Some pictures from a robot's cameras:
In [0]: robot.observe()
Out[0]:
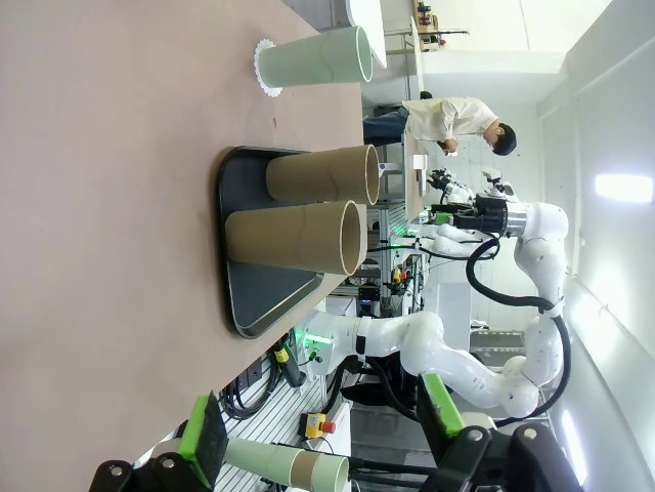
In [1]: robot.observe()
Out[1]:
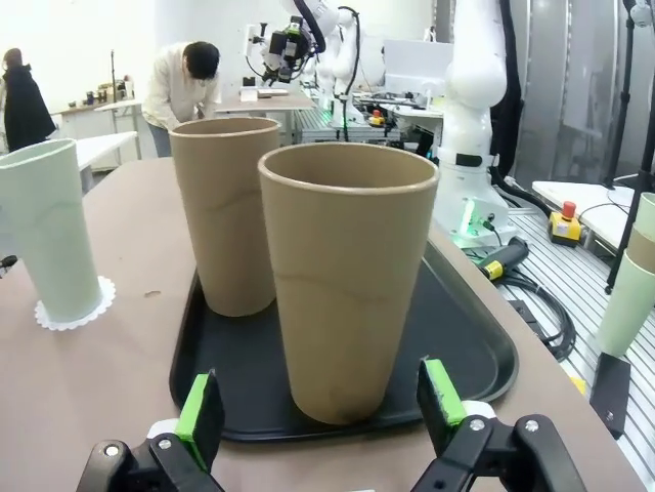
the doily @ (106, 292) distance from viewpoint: 35 centimeters
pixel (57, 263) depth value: 27 centimeters
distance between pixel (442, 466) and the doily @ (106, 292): 37 centimeters
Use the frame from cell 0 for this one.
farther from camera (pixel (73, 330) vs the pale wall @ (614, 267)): the pale wall @ (614, 267)
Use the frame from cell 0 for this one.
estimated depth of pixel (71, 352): 24 centimeters
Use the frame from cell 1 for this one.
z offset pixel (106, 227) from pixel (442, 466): 41 centimeters
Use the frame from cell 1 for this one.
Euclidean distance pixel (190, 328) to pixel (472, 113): 62 centimeters
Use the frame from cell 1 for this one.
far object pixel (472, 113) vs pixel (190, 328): pixel (472, 113)
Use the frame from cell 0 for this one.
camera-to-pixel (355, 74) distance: 48 centimeters
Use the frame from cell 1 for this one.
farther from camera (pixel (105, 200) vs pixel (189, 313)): pixel (105, 200)
